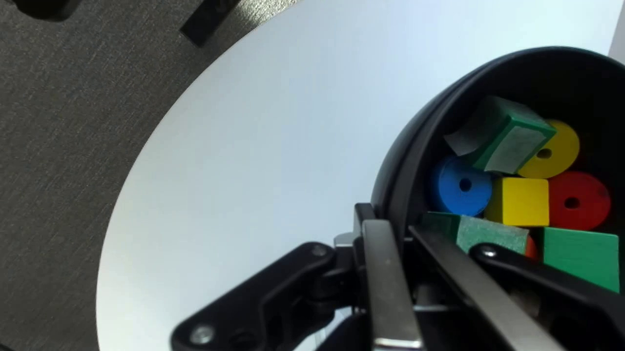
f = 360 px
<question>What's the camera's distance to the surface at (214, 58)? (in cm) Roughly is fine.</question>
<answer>Roughly 108 cm</answer>
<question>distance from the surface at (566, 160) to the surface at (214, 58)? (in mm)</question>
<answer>Roughly 1054 mm</answer>
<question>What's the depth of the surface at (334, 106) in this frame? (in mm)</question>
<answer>Roughly 413 mm</answer>
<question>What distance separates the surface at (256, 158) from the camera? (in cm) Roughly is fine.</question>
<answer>Roughly 42 cm</answer>
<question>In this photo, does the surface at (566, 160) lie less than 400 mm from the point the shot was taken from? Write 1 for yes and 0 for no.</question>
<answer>1</answer>
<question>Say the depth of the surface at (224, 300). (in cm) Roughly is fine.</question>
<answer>Roughly 9 cm</answer>
